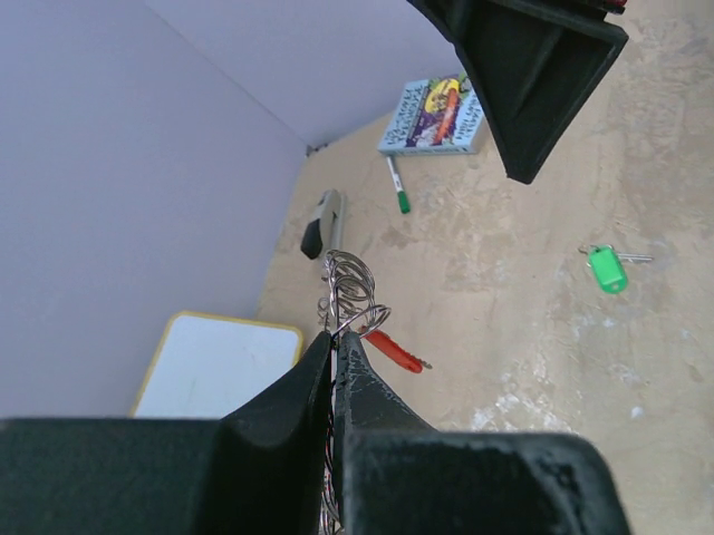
- the surface at <404, 237> depth from viewpoint: 604 mm
- sensor-to-green-capped pen at <404, 204> distance: 627 mm
- the surface at <643, 366> ↔ the green-capped pen at <404, 204> distance: 371 mm
- the surface at <643, 366> depth estimate: 340 mm
- distance from the surface at <215, 108> to the surface at <249, 250>: 276 mm
- camera depth of the surface at <155, 282>: 677 mm
- the surface at <201, 26> camera range: 764 mm
